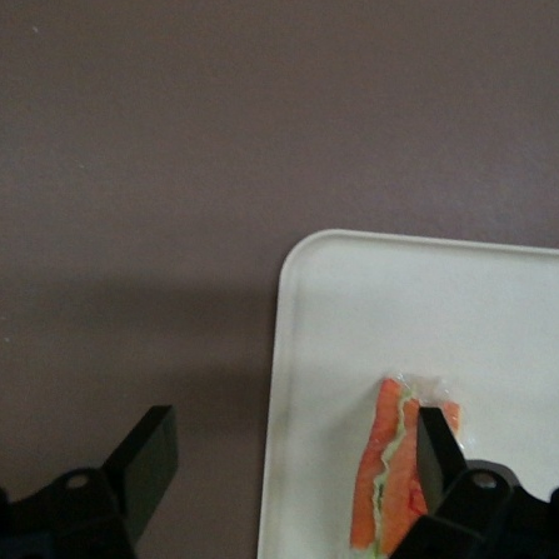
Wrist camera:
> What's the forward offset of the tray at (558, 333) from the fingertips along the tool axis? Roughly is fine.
14 centimetres forward.
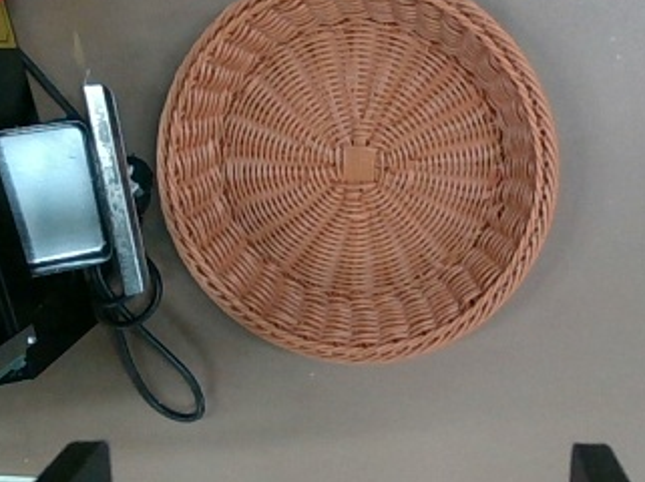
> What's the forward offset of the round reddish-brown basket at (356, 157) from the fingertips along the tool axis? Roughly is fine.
45 centimetres forward.
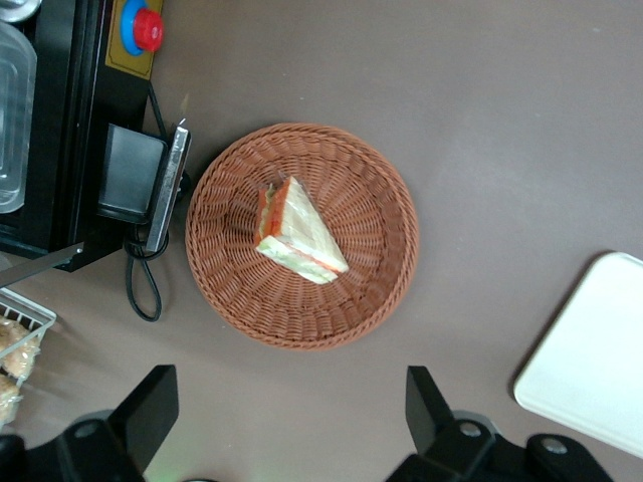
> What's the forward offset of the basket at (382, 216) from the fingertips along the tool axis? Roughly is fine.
36 centimetres forward.
